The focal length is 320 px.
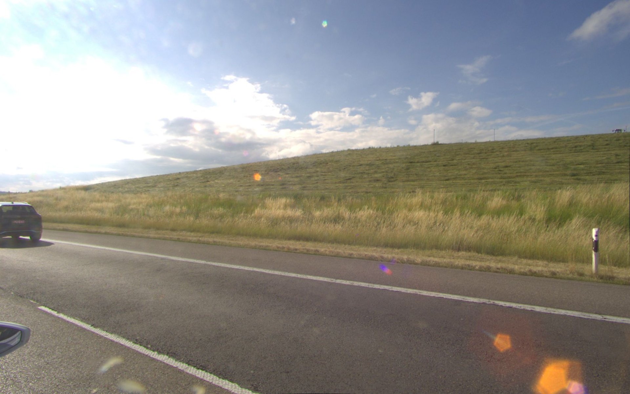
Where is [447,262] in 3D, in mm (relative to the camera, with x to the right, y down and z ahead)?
(3436, 1493, 8371)

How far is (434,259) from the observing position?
937 centimetres

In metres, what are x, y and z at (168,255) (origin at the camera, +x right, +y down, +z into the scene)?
(-4.46, 1.54, 9.76)

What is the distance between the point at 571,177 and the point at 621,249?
73.5 feet

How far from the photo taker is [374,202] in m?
25.4

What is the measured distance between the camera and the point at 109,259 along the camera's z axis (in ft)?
29.0

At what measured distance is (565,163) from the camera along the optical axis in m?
33.0

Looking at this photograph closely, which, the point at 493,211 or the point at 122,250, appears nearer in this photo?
the point at 122,250

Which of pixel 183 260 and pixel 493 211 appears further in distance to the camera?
pixel 493 211

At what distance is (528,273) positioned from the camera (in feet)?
24.2

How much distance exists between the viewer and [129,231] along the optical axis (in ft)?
62.6

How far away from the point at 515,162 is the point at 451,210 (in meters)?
25.9

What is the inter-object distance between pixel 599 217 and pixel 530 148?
4045 centimetres

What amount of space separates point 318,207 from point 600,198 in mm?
16199

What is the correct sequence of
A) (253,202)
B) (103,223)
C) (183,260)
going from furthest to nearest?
1. (253,202)
2. (103,223)
3. (183,260)

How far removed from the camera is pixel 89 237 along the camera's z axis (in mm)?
15277

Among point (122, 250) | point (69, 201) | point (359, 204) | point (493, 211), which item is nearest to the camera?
point (122, 250)

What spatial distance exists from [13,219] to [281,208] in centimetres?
1524

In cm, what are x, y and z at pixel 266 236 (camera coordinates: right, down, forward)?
(-235, 153, 1550)

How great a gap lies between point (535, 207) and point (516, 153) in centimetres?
3600

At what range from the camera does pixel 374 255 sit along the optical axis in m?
9.61

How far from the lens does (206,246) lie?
12.1 m

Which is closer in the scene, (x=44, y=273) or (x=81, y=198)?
(x=44, y=273)
